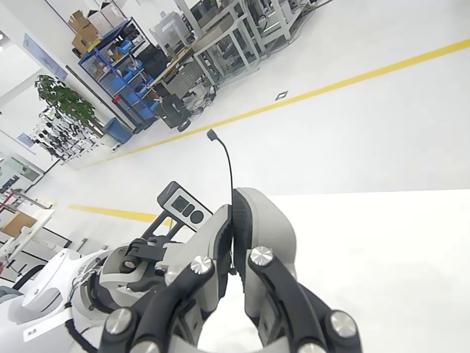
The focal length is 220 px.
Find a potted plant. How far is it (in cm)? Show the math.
Pixel: (52, 90)
Endpoints: (64, 115), (78, 94)
Apparent span = sqrt((78 - 64)^2 + (115 - 94)^2) = 25 px
True span: about 55.4 cm
Depth = focal length * true span / apparent span = 220 * 55.4 / 25 = 487.5 cm
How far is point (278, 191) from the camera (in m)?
1.581
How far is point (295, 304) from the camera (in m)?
0.070
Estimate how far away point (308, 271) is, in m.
0.388
